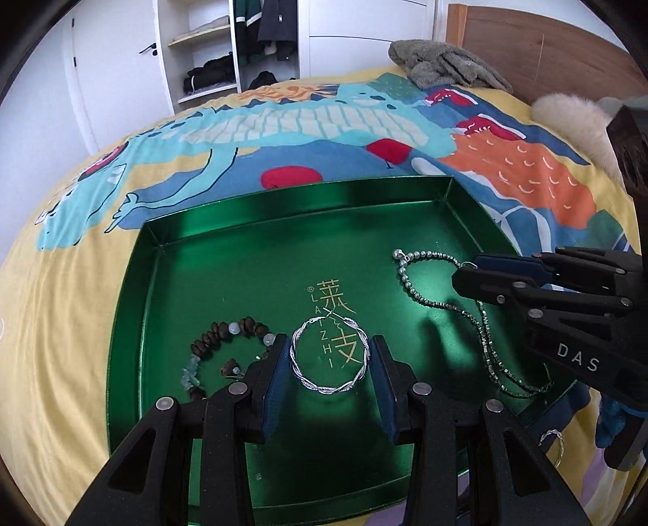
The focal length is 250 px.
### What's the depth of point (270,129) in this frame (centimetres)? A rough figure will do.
35 centimeters

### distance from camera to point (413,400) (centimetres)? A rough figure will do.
7 centimeters

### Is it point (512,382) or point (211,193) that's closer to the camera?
point (512,382)

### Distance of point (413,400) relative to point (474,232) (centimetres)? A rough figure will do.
19 centimeters

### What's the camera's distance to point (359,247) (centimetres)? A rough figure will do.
20 centimeters

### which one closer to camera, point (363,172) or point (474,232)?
point (474,232)

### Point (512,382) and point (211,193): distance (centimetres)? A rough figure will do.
33 centimeters

